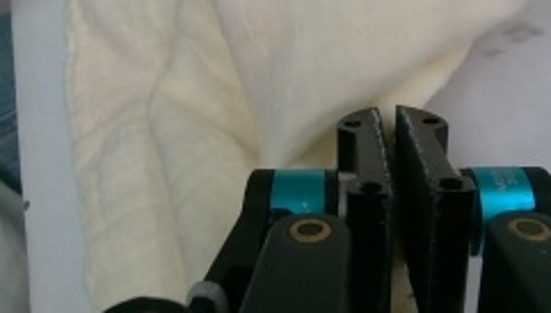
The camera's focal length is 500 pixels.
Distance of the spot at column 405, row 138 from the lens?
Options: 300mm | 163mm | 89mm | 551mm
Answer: 89mm
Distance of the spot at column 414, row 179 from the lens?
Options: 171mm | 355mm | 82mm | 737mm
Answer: 82mm
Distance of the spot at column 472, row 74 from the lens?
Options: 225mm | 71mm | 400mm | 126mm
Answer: 126mm
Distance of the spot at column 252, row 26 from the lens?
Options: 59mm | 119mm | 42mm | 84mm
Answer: 119mm
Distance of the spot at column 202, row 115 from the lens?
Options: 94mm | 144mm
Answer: 144mm
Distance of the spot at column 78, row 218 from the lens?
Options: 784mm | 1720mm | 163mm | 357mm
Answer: 163mm
